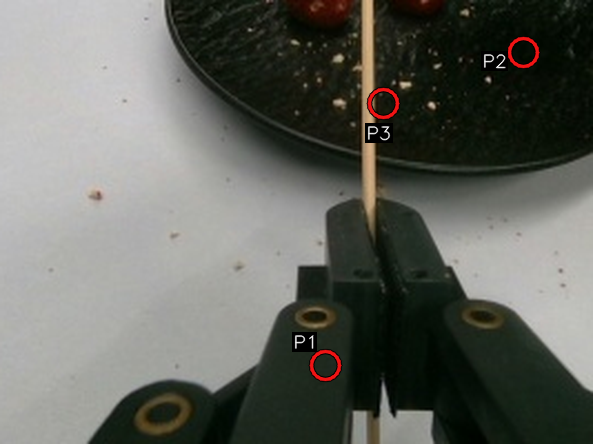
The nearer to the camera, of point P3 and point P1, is point P1.
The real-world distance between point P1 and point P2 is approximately 19.5 cm.
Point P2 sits 20.4 cm from the camera.
